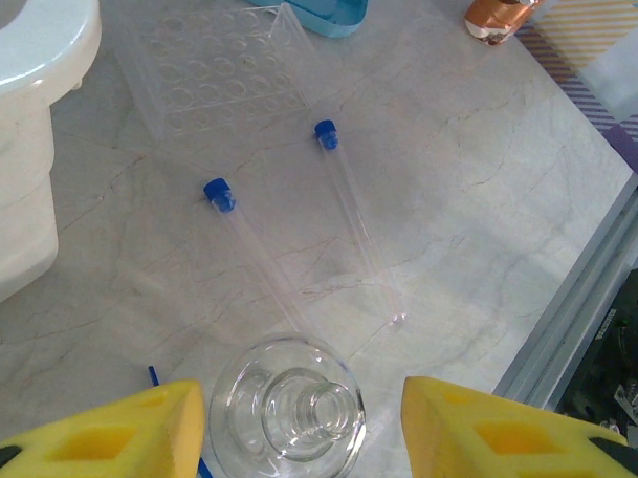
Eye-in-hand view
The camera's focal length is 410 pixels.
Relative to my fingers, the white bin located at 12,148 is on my left.
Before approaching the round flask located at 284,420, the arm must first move 1 cm left and 12 cm down.
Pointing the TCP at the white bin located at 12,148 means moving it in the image up.
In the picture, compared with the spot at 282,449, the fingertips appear higher.
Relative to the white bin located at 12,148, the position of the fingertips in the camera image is lower.
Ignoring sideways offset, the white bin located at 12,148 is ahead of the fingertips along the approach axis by 4 cm.
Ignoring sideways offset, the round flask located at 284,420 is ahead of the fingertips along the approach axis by 10 cm.
